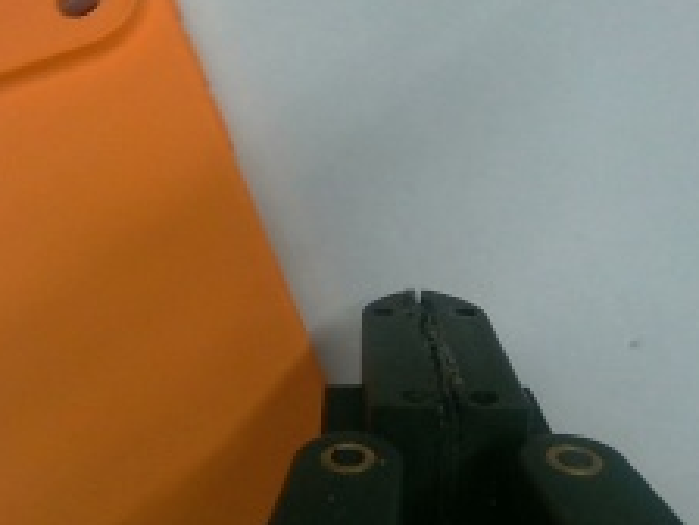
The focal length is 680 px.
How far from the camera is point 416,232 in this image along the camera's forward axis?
0.411ft

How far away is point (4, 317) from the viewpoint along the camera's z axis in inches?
4.18

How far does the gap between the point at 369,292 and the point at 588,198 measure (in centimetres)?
4.5

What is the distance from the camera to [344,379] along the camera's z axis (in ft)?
0.358

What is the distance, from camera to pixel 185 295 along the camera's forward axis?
0.108 meters

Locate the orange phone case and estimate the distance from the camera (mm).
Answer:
(10,320), 106 mm

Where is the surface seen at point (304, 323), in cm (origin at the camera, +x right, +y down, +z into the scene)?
(-0.7, 1.0, 10.9)

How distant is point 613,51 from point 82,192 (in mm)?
105

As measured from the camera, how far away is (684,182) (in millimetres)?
128

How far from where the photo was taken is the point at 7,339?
0.345ft

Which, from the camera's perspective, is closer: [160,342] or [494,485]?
[494,485]

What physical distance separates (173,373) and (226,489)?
2.0cm

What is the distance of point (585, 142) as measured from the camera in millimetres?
131

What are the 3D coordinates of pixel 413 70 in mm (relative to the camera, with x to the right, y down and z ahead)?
(13, -38, 137)

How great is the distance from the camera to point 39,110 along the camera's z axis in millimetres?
118

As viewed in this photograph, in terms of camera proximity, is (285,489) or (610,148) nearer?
(285,489)

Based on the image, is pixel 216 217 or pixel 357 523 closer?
pixel 357 523
